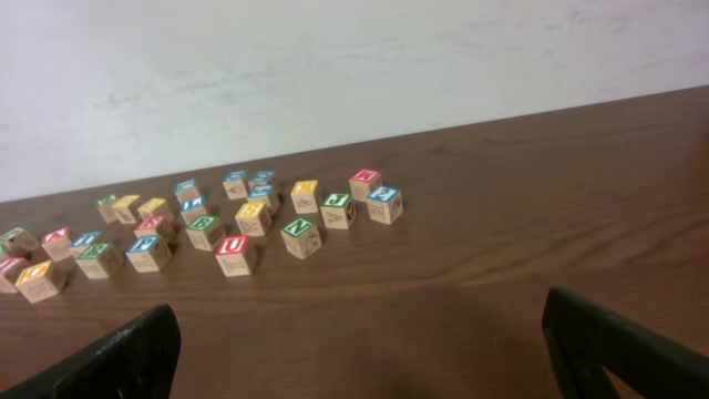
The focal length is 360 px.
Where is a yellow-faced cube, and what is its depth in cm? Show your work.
Pixel: (42, 278)
Edge pixels: (34, 265), (46, 298)
Span in the image = sqrt((46 - 34)^2 + (298 - 265)^2) = 35 px
Physical span ≈ 4.0 cm
Distance = focal length * physical span / span in the image = 360 * 4.0 / 35 = 41.1 cm
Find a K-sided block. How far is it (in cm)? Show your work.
Pixel: (338, 205)
Edge pixels: (321, 211), (355, 211)
Span in the image = 355 - 321 = 34 px
Physical span ≈ 3.8 cm
Distance = focal length * physical span / span in the image = 360 * 3.8 / 34 = 40.2 cm
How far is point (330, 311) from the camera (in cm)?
31.5
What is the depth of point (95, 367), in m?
0.066
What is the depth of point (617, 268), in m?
0.297
